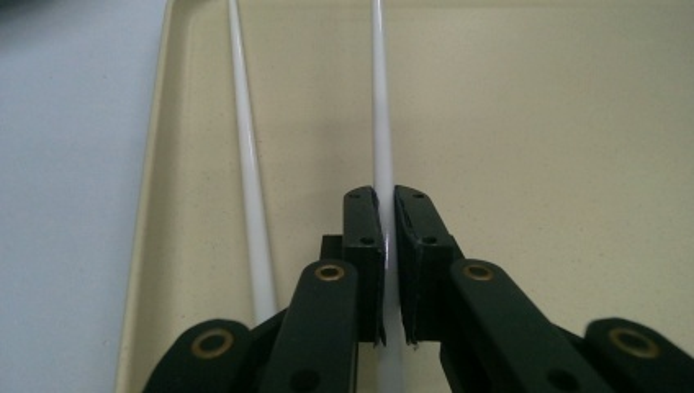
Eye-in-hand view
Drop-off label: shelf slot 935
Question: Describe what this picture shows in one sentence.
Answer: A black gripper closes around one of two slender white sticks on a cream tray with a raised rim, which rests on a pale surface.

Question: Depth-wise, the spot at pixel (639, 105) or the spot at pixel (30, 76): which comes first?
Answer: The spot at pixel (30, 76).

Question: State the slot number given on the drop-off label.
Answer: Slot 935

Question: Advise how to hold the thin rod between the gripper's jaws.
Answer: Grip gently but firmly, without bending it.

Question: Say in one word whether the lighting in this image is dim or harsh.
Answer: Dim

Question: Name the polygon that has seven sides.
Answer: A heptagon

